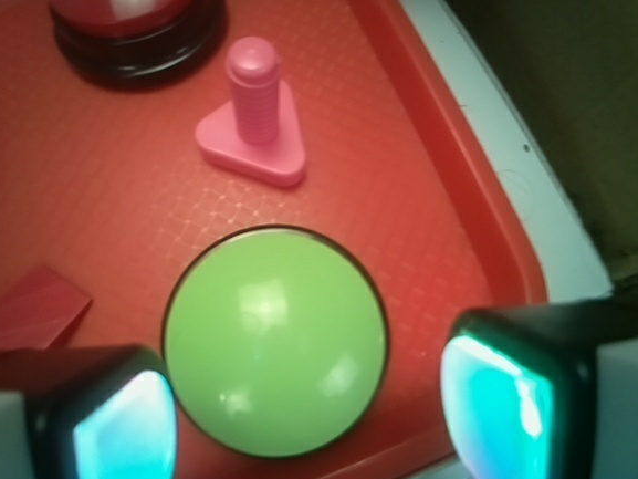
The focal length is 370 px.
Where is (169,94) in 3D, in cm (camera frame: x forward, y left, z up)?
(16.9, 7.1, 6.9)

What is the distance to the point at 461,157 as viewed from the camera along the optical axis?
0.156m

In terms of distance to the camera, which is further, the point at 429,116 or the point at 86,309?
the point at 429,116

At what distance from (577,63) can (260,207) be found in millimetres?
163

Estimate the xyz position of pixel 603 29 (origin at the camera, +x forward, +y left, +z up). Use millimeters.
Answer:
(144, -124, 91)

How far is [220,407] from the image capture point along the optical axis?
109 mm

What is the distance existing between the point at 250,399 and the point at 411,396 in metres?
0.069

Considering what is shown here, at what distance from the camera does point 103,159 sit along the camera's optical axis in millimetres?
157

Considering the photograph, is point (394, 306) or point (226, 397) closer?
point (226, 397)

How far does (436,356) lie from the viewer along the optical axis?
15.0 cm

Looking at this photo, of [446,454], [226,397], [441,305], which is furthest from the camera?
[441,305]

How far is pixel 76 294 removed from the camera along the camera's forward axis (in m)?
0.138

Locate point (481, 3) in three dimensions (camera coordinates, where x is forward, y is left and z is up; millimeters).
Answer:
(193, -91, 131)

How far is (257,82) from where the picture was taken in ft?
0.376

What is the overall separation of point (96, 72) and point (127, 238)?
79 mm

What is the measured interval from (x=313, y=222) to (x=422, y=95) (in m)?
0.078

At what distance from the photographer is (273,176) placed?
152 millimetres

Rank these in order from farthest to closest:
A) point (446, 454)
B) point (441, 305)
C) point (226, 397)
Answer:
point (441, 305)
point (446, 454)
point (226, 397)

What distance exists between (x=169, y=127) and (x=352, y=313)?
0.389 ft

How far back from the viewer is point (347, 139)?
171 mm

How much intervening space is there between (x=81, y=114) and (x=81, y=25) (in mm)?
40

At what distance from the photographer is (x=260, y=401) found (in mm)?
109
